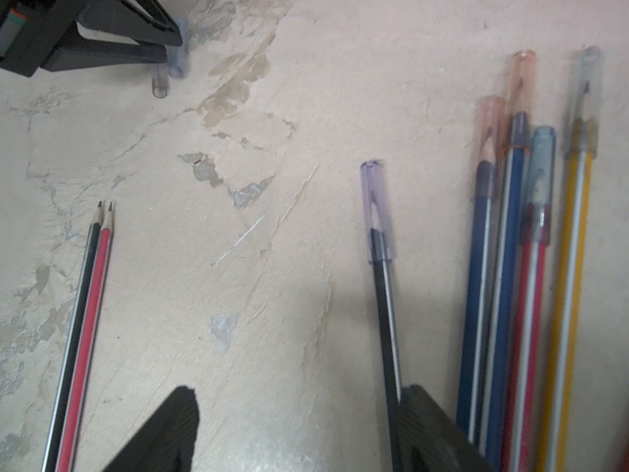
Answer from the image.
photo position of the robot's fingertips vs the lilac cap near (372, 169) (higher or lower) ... Lower.
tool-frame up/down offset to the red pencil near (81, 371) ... 2.7 in down.
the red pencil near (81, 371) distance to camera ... 7.5 in.
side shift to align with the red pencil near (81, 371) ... 5.0 in left.
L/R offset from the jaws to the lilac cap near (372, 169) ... 1.4 in right.
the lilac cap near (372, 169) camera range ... 6.3 in.
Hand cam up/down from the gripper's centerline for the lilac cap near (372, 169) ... Up.
